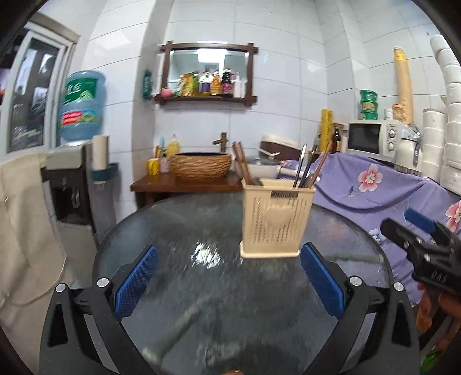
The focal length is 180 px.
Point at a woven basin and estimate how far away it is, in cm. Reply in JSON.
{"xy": [186, 164], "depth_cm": 92.4}
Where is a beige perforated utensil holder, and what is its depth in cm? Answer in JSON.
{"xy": [276, 210], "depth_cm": 32.3}
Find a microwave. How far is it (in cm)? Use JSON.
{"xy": [372, 138], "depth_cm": 77.7}
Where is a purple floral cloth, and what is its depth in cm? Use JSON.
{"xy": [359, 188], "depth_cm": 76.7}
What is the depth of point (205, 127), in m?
1.270
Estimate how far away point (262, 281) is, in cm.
28.9
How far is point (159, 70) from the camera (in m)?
1.063
